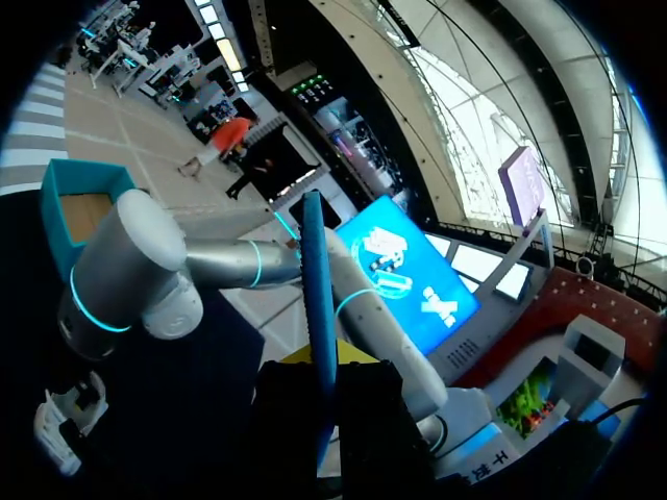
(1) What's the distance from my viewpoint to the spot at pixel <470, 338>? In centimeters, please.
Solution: Approx. 220 cm
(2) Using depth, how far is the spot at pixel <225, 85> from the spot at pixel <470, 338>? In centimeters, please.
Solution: Approx. 858 cm
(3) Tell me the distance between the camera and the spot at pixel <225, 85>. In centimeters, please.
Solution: Approx. 484 cm
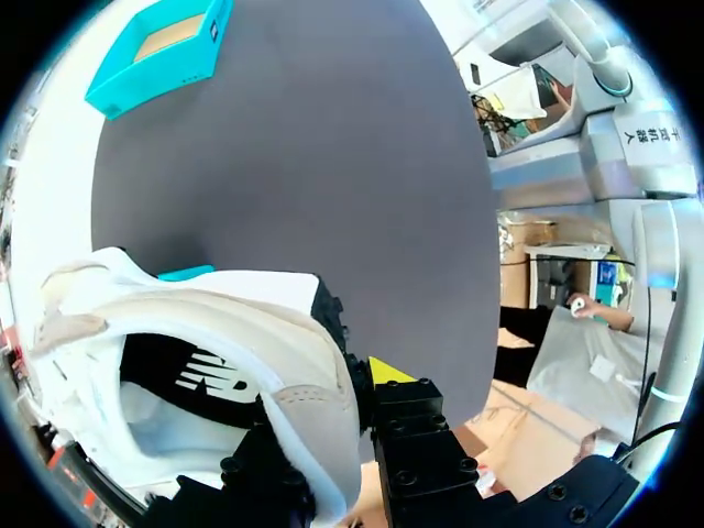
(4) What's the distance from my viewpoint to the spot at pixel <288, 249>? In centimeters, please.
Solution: Approx. 39 cm
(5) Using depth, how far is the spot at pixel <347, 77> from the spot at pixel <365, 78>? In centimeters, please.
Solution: Approx. 4 cm
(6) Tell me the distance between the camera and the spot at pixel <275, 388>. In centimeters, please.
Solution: Approx. 6 cm
